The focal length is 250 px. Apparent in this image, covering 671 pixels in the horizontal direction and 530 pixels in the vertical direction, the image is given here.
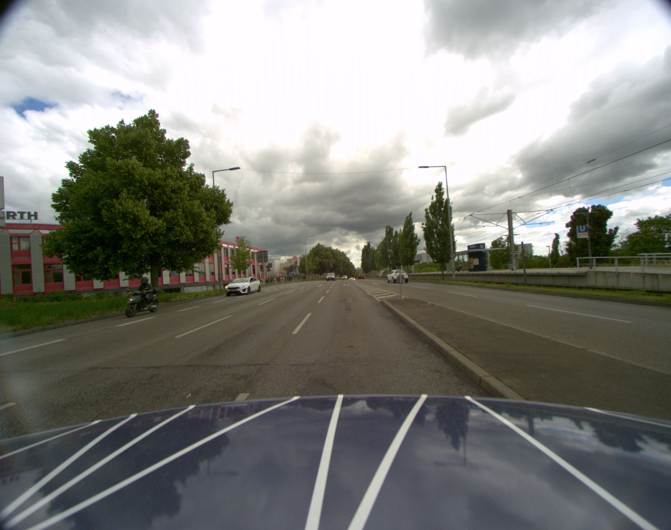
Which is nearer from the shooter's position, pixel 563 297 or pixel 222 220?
pixel 563 297

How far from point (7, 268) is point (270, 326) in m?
34.6

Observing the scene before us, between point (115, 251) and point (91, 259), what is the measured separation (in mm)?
1045

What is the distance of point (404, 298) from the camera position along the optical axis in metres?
13.3

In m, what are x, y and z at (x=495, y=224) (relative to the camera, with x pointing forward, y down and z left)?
(25.39, -4.17, -16.66)

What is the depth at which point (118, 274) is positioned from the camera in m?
13.5

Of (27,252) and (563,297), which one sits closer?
(563,297)

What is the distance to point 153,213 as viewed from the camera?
14.8m

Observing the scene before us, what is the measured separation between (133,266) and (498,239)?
52.1 m

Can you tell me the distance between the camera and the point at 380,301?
12484 millimetres

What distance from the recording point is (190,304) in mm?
15767

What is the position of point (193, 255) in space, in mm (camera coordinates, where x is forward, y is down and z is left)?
(18161, -673, 10191)

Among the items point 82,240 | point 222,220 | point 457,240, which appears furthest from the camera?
point 457,240

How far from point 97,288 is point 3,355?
28.8 meters

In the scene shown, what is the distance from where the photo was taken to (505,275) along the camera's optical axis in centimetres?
2412

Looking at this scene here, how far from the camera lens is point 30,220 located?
87.4 ft

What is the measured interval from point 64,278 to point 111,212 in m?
23.4

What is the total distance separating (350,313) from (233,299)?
33.2 feet

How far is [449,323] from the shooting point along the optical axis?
662 centimetres

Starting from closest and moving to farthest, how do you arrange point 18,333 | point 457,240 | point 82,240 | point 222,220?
point 18,333 → point 82,240 → point 222,220 → point 457,240

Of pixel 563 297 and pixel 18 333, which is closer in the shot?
pixel 18 333

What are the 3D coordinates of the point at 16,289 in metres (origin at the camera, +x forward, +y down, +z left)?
(25.24, 2.44, 31.45)

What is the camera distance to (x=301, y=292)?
19882 mm
